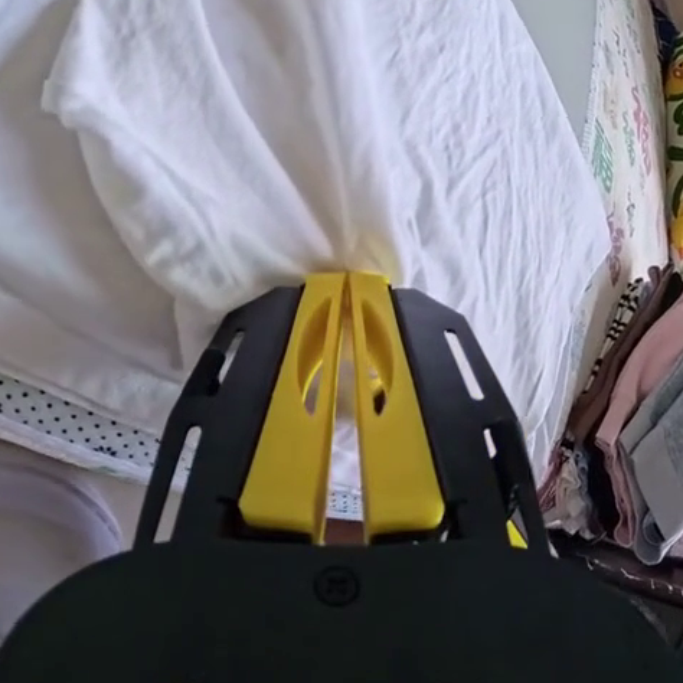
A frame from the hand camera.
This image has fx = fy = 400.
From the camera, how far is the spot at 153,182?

Approximately 11.9 centimetres

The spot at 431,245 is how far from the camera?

Approximately 22.7 centimetres

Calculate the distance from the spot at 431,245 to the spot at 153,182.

Approximately 15.8 centimetres

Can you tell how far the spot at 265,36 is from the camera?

Approximately 13.4 centimetres

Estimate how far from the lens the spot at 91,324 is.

Approximately 13.1 centimetres

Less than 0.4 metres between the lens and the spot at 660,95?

No

